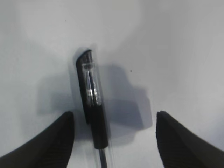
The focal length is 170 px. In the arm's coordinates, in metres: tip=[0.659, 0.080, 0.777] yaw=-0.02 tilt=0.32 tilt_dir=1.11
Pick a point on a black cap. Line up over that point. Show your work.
Black cap: pixel (91, 104)
Spot straight below the gripper: (114, 121)
Gap right in the image: about -0.017 m
Gap up in the image: about 0.015 m
Image right, in the arm's axes = (cos(yaw), sin(yaw)) = (cos(-0.02), sin(-0.02)) = (1.000, -0.020)
Image up, in the arm's axes = (-sin(yaw), cos(yaw)) = (0.020, 1.000)
Move = gap right * image right + gap up * image up = -0.017 * (1.000, -0.020) + 0.015 * (0.020, 1.000) = (-0.017, 0.015) m
Goal = tip + move = (0.659, 0.080) + (-0.017, 0.015) = (0.642, 0.095) m
Length of the move = sqrt((-0.017)^2 + 0.015^2) = 0.023 m
Already lined up (within 0.02 m)? 0.023 >= 0.02, so no
